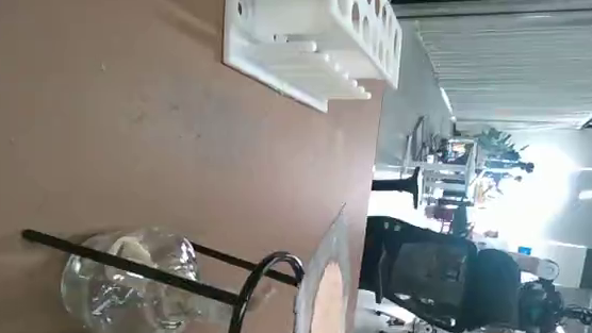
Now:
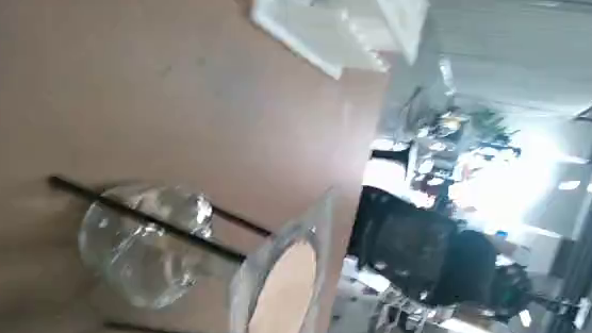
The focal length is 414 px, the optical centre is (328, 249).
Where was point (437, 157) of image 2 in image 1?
[447, 182]
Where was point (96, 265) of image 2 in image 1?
[80, 316]
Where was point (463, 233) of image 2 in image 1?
[482, 252]
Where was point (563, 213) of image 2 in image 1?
[586, 222]
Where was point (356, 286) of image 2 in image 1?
[381, 318]
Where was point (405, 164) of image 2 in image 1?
[415, 192]
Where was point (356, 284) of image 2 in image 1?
[381, 316]
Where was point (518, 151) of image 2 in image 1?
[530, 166]
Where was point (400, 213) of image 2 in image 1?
[415, 240]
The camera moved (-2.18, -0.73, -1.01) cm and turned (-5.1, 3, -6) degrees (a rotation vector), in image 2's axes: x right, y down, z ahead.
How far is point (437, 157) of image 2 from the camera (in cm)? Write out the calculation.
Match in image 1: (447, 182)
Lens distortion: small
Corrected for the turn = (447, 182) rotated by (5.1, -3, 6) degrees = (434, 157)
Disparity in x = 434 − 437 = -3 px, too small to triangulate
Depth ≈ 522.7 cm
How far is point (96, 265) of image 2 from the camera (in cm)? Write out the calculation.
Match in image 1: (80, 316)
Lens distortion: small
Corrected for the turn = (80, 316) rotated by (5.1, -3, 6) degrees = (48, 252)
Disparity in x = 48 − 96 = -48 px
Pixels from centre = 48 − 328 = -280 px
Depth = (focal length × move right − pixels from centre × move ahead) / disparity = (414 × (-2.18) − (-280) × (-1.01)) / (-48) = (-902.52 − 282.8) / (-48) = -1185.32 / (-48) = 24.7 cm
